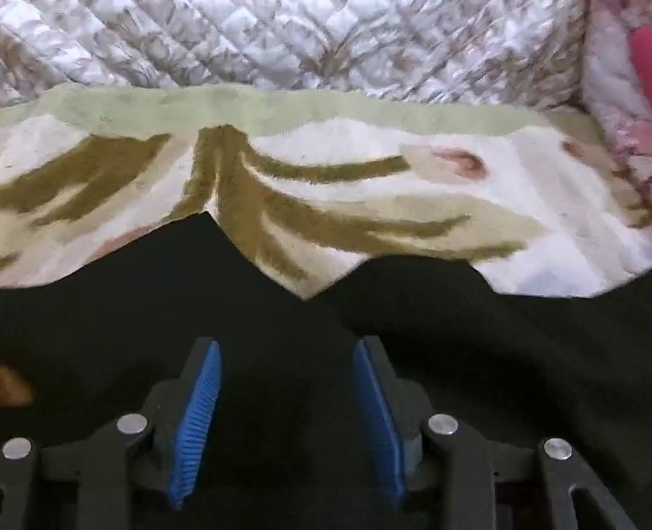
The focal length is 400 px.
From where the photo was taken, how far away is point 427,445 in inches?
3.01

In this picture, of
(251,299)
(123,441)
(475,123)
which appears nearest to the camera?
(123,441)

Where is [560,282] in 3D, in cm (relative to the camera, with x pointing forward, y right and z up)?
(25.8, 17.4, -1.5)

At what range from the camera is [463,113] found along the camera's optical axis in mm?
389

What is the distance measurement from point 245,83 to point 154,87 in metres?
0.09

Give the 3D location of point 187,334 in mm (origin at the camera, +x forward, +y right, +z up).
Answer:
(175, -64, -33)

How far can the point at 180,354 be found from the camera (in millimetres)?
168

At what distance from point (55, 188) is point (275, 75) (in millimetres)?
232

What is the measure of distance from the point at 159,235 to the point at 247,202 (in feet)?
0.22

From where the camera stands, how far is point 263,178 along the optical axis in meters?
0.27

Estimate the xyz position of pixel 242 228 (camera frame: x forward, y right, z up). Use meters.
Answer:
(0.242, -0.052, 0.023)

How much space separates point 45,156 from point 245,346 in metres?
0.20

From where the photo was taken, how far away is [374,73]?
38.7 cm

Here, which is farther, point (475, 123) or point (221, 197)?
point (475, 123)

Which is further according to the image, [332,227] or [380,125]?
[380,125]

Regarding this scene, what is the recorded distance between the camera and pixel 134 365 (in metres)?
0.16

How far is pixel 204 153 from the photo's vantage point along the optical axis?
0.860 feet

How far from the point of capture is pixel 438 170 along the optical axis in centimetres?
29.8

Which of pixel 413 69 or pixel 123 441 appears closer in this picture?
pixel 123 441

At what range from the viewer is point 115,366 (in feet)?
0.52

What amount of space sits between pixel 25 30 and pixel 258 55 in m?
0.23

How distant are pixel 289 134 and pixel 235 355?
0.632 ft

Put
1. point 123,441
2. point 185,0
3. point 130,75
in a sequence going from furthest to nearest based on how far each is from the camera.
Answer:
point 130,75 > point 185,0 > point 123,441
